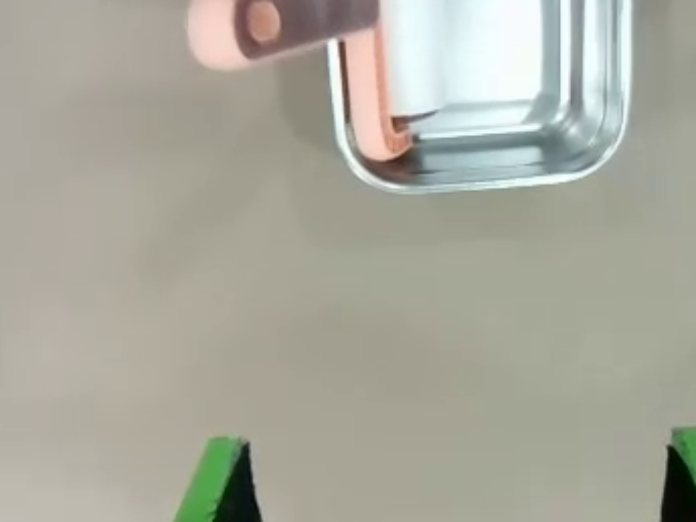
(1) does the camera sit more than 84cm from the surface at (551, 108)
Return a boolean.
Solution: False
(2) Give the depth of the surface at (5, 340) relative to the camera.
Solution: 39.1cm.
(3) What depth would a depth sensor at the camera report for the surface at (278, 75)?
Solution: 34.5cm.
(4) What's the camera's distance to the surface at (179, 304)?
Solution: 38.5cm.
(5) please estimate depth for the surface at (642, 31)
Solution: 33.9cm.
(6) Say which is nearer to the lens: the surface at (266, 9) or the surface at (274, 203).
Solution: The surface at (266, 9).
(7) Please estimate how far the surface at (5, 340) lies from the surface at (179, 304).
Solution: 11.0cm.
